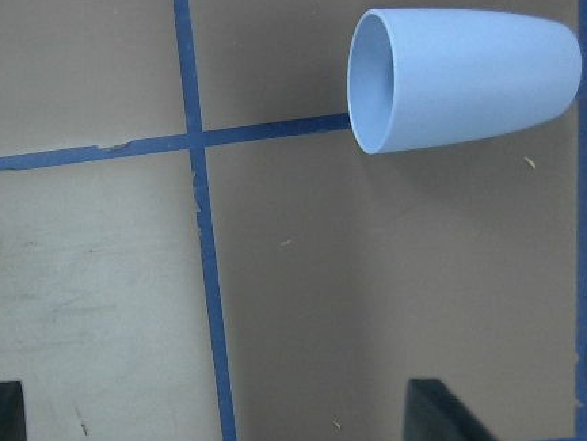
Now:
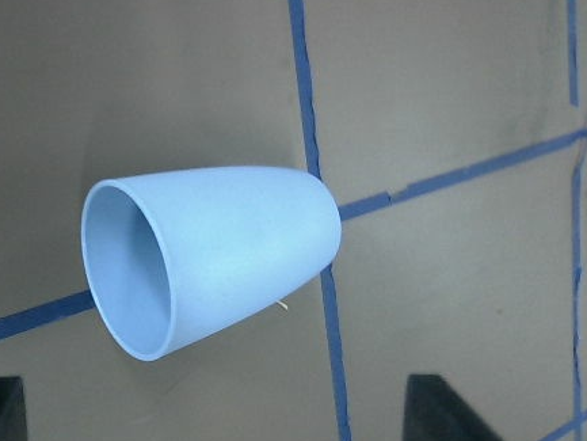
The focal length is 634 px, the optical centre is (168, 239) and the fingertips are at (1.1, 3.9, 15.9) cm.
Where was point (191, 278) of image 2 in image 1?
[415, 88]
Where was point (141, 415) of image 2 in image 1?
[378, 226]
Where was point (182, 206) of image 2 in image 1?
[422, 28]
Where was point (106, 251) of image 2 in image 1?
[368, 81]
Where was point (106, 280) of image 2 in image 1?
[362, 100]
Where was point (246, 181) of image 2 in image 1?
[489, 18]
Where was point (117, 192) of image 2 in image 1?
[376, 20]
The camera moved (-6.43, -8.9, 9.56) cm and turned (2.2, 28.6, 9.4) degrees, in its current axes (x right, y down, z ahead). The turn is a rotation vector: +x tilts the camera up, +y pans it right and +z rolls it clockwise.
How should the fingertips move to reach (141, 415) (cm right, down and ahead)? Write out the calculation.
Match in image 1: (378, 226)
Lens distortion: small
Without the rotation = (378, 226) rotated by (-2.2, -28.6, -9.4) degrees = (52, 244)
Parallax in y = 244 − 415 = -171 px
Pixels from centre = 244 − 239 = 5 px
Depth = (focal length × move down − pixels from centre × move ahead) ÷ parallax = (634 × (-8.9) − 5 × 9.56) ÷ (-171) = (-5642.6 − 47.8) ÷ (-171) = -5690.4 ÷ (-171) = 33.3 cm
Right of the camera = (x − centre x) × depth ÷ focal length = (141 − 168) × 33.3 ÷ 634 = -1.4 cm
Down from the camera = (y − centre y) × depth ÷ focal length = (415 − 239) × 33.3 ÷ 634 = 9.2 cm
Offset = (right, down, depth) − fingertips = (-1.4, 9.2, 33.3) − (1.1, 3.9, 15.9) = (-2.5, 5.3, 17.4) cm
If I closed now, would that point be between the fingertips? no
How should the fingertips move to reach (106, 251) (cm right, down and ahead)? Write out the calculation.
Match in image 1: (368, 81)
Lens distortion: small
Without the rotation = (368, 81) rotated by (-2.2, -28.6, -9.4) degrees = (19, 106)
Parallax in y = 106 − 251 = -145 px
Pixels from centre = 106 − 239 = -133 px
Depth = (focal length × move down − pixels from centre × move ahead) ÷ parallax = (634 × (-8.9) − (-133) × 9.56) ÷ (-145) = (-5642.6 − (-1271.48)) ÷ (-145) = -4371.12 ÷ (-145) = 30.1 cm
Right of the camera = (x − centre x) × depth ÷ focal length = (106 − 168) × 30.1 ÷ 634 = -2.9 cm
Down from the camera = (y − centre y) × depth ÷ focal length = (251 − 239) × 30.1 ÷ 634 = 0.6 cm
Offset = (right, down, depth) − fingertips = (-2.9, 0.6, 30.1) − (1.1, 3.9, 15.9) = (-4.0, -3.3, 14.2) cm
If I closed now, would that point be between the fingertips? no
